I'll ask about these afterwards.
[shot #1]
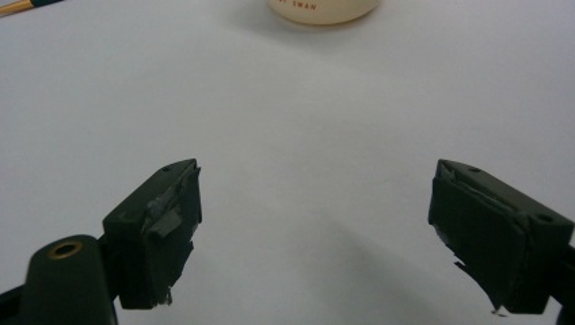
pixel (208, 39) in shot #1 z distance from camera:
23 cm
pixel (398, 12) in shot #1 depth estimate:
23 cm
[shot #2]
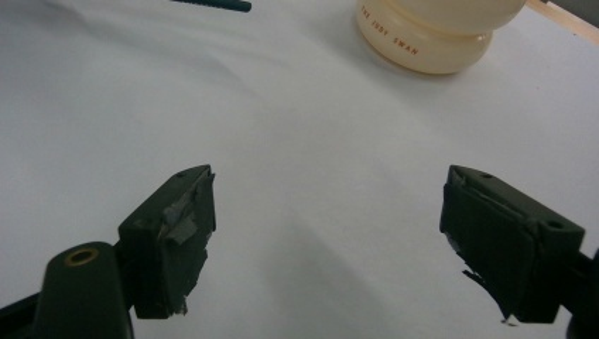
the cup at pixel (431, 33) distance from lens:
19 cm
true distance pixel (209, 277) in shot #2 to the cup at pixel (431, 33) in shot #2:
19 cm
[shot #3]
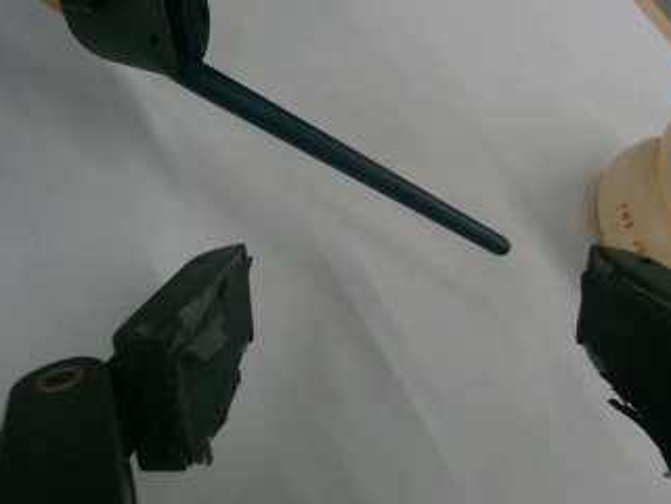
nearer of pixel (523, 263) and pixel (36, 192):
pixel (36, 192)
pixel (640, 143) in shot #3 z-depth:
20 cm
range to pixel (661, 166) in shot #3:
18 cm
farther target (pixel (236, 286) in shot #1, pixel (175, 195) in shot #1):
pixel (236, 286) in shot #1
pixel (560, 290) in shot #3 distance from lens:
18 cm
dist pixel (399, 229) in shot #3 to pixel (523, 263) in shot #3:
5 cm
